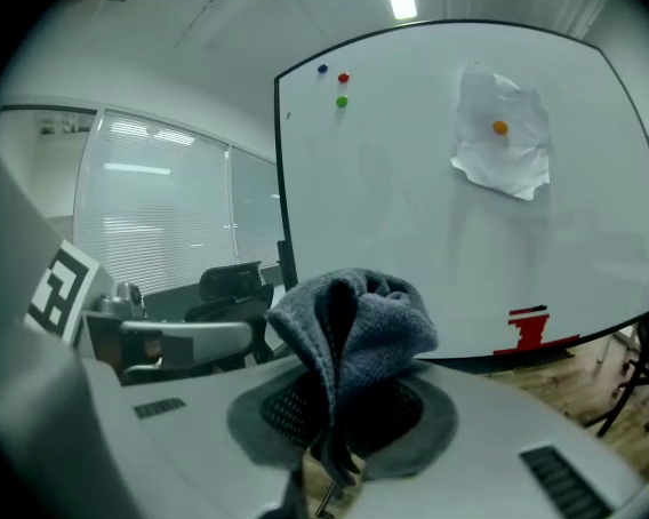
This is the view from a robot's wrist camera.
the surface at (242, 176) depth estimate (cm) = 179.3
estimated 3D distance, the surface at (234, 132) to the surface at (306, 274) (cm) = 215.5
how much farther the surface at (262, 213) is than the surface at (369, 112) (cm) = 170.7
the surface at (306, 274) depth (cm) = 43.4
range to the surface at (354, 224) (cm) = 36.3
camera range to the surface at (234, 132) (cm) = 164.0
